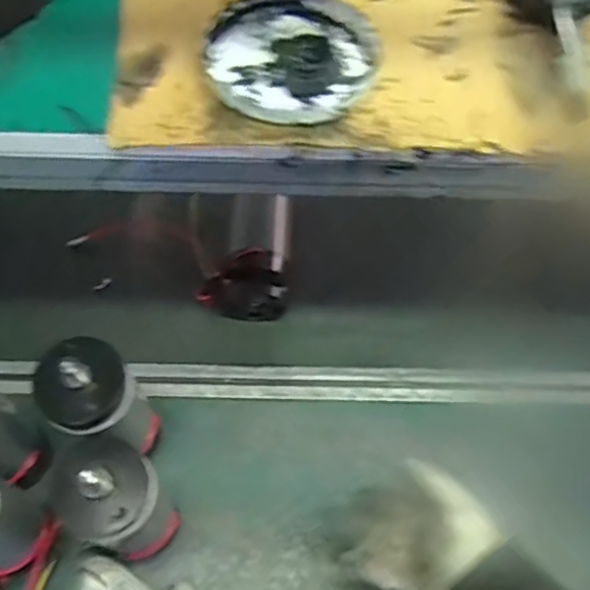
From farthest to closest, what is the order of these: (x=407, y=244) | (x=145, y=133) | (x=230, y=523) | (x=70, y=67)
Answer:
(x=407, y=244) > (x=230, y=523) > (x=70, y=67) > (x=145, y=133)

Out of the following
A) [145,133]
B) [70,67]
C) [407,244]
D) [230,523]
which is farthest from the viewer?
[407,244]

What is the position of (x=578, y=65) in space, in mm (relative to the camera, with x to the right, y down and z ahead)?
(202, -164, 464)

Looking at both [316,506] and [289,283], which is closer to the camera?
[316,506]

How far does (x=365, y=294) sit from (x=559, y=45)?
1.345 ft

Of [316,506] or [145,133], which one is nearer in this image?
[145,133]

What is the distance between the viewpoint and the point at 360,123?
17.32 inches

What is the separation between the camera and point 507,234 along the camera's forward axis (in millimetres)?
737

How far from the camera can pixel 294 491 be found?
712 millimetres

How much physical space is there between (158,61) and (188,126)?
0.069 meters

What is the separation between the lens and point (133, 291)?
84.5 centimetres

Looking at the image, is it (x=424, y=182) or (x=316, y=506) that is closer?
(x=424, y=182)

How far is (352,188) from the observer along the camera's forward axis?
1.534ft

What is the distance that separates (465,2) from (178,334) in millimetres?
526

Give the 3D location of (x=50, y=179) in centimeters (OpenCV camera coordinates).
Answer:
(-17.7, -8.4, 46.0)

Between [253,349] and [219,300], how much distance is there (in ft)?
0.289

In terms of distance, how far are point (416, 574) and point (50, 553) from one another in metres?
0.358

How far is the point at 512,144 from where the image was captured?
1.432 ft

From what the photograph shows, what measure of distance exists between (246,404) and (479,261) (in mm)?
330

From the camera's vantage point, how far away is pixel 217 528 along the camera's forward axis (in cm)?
68.2

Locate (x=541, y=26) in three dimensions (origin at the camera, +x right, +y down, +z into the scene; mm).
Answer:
(184, -200, 484)

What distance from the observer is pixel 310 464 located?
0.726 meters

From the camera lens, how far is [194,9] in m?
0.486
